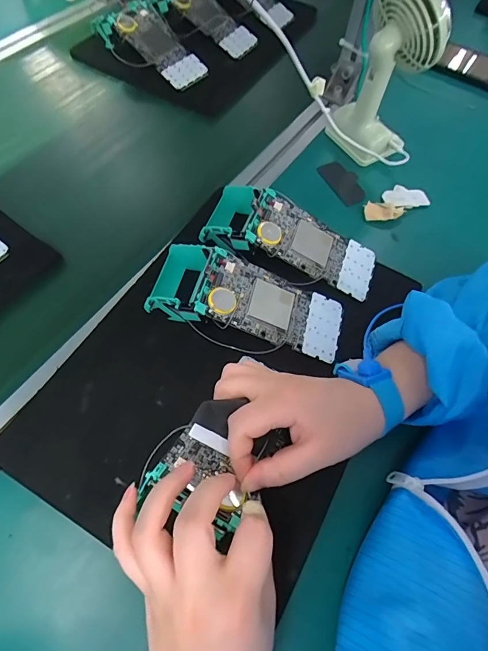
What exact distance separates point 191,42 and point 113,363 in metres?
0.483

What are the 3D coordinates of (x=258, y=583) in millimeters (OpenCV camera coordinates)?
(7, 136, 205)

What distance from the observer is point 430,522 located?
0.830ft

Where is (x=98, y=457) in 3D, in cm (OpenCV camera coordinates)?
(-11.4, 10.3, 30.6)

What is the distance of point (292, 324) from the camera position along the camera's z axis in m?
0.355

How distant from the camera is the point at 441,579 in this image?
0.228 metres

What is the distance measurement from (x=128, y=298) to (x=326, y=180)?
0.914ft

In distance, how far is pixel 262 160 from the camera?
60.2cm

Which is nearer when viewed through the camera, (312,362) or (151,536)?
(151,536)

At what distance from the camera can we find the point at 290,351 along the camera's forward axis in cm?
34.8

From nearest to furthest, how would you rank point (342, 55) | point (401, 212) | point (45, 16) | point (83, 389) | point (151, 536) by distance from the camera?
1. point (151, 536)
2. point (83, 389)
3. point (401, 212)
4. point (342, 55)
5. point (45, 16)

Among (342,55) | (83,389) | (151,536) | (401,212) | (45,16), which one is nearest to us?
(151,536)

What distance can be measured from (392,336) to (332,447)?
4.72 inches

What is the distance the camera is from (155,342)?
1.176 feet

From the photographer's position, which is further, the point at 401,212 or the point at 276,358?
the point at 401,212

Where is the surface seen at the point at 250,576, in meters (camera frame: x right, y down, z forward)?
(0.003, 0.133, 0.205)

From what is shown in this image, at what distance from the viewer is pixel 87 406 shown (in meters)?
0.324

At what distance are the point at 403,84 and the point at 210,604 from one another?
66.7 cm

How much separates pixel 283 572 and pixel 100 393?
7.81 inches

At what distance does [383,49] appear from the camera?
0.389 meters

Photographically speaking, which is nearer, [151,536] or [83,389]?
[151,536]

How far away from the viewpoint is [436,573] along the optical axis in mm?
232

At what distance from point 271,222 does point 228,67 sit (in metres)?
0.332
